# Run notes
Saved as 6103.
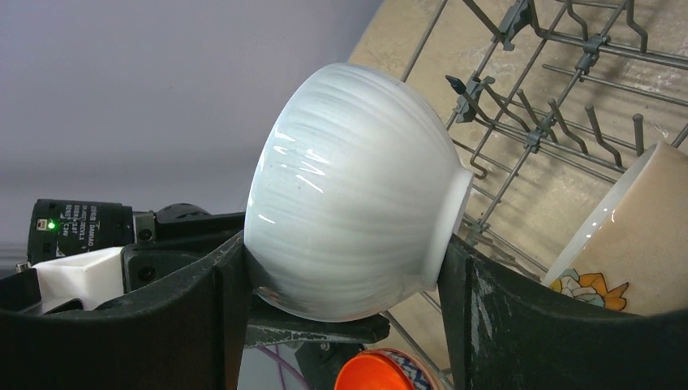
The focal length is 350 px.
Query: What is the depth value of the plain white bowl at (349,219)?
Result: approximately 0.11 m
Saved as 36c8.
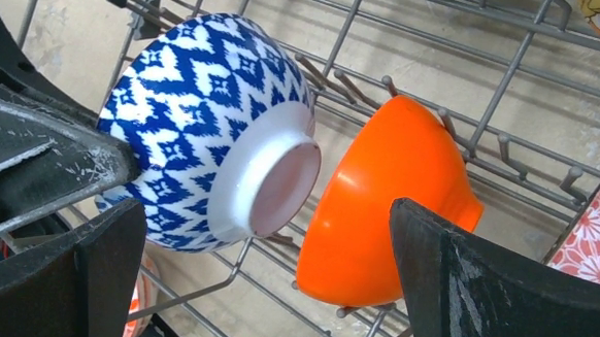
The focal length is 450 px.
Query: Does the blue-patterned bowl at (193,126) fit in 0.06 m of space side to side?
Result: no
